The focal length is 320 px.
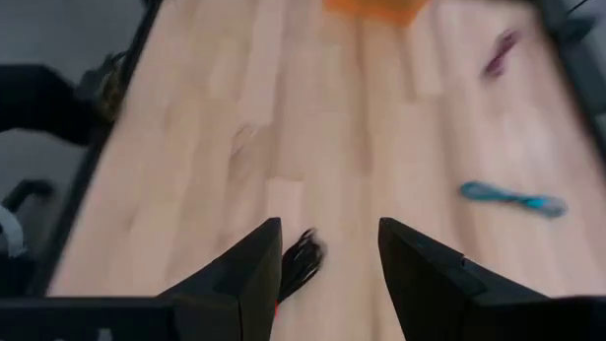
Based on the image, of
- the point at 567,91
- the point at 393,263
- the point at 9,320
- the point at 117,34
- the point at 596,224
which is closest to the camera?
the point at 9,320

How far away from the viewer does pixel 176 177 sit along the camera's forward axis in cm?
37.9

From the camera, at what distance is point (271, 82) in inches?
18.60

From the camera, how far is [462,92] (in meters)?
0.53

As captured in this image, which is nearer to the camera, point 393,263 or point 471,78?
point 393,263

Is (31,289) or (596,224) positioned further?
(596,224)

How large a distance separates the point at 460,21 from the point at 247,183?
540 millimetres

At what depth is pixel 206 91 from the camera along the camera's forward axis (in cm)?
44.7

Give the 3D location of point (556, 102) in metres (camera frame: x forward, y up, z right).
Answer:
(0.561, 0.119, 0.448)

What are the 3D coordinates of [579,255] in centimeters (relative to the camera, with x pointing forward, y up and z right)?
(42.5, -11.5, 37.4)

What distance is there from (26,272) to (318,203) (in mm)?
307

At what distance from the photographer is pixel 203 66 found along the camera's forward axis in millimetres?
465

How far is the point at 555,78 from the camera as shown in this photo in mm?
593

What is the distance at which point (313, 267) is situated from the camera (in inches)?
13.32

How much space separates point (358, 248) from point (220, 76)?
30.6cm

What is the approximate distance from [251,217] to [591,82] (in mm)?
677

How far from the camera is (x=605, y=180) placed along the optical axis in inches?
19.53

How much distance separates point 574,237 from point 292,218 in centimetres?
39.7

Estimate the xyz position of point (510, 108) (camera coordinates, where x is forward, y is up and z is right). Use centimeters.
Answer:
(53.4, 10.3, 34.9)

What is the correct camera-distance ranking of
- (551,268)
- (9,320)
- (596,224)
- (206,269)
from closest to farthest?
1. (9,320)
2. (206,269)
3. (551,268)
4. (596,224)

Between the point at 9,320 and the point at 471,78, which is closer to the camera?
the point at 9,320

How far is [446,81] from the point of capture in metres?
0.54

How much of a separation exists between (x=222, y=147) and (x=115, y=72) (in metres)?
0.16
